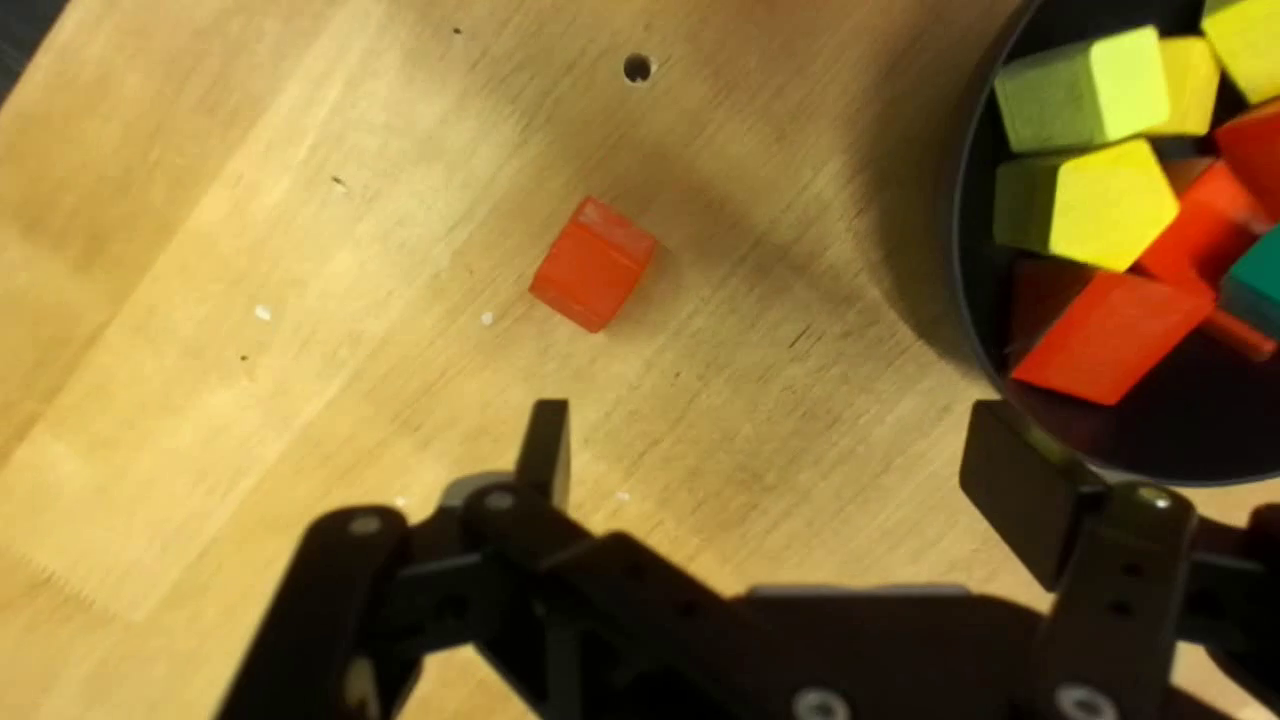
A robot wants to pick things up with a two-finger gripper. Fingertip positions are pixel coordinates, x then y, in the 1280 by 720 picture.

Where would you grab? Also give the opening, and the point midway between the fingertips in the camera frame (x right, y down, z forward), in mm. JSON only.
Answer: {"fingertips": [[530, 221], [653, 300]], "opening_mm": 51, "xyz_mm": [-17, -36, 258]}

